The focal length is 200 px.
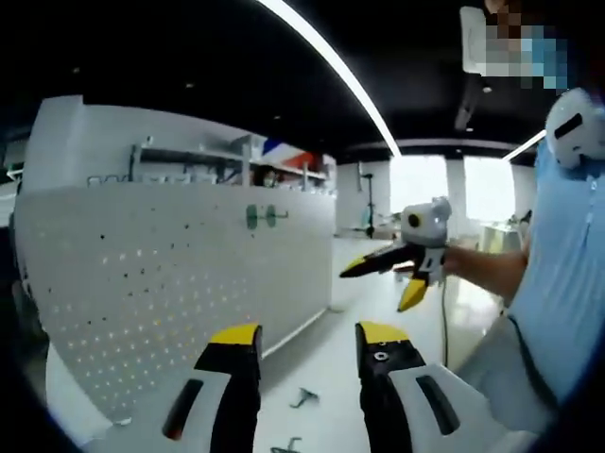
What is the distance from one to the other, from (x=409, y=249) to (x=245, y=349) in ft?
1.002

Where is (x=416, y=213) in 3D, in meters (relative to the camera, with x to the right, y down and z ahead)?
(0.167, -0.027, 0.271)

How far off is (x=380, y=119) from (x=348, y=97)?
0.653 metres

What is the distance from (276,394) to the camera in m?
0.278

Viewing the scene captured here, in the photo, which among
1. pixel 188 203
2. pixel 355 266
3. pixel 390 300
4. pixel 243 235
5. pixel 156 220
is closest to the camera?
pixel 156 220

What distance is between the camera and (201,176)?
2.038 metres

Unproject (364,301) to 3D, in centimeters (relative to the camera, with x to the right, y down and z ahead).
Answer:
(21.0, 24.9, 66.9)

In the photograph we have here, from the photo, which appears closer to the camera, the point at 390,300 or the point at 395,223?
the point at 390,300

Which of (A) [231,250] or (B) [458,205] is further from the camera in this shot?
(B) [458,205]

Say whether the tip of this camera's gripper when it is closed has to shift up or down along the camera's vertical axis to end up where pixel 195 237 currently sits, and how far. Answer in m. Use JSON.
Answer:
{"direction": "up", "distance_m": 0.042}

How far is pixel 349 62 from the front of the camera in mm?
1834

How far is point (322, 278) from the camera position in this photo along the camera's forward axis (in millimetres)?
592

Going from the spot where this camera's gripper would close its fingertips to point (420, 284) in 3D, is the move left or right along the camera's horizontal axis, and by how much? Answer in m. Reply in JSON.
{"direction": "right", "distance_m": 0.141}

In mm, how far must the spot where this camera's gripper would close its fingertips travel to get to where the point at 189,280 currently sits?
216

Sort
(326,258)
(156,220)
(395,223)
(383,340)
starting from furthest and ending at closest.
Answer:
(395,223) → (326,258) → (156,220) → (383,340)

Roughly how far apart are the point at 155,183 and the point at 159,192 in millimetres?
13

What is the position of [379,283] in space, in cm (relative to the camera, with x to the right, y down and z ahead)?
(32.5, 22.8, 82.5)

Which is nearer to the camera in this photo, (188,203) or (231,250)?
(188,203)

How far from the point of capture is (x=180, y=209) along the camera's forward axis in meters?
0.241

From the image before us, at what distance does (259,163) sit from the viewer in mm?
2822

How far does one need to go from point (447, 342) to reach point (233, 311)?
0.512m

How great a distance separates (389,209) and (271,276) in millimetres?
5016

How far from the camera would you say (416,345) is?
1.254ft

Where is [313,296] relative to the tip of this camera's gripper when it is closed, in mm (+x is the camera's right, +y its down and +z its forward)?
(24, 135, 429)

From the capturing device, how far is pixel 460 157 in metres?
3.740

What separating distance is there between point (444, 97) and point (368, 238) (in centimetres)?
285.8

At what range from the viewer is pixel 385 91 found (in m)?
2.418
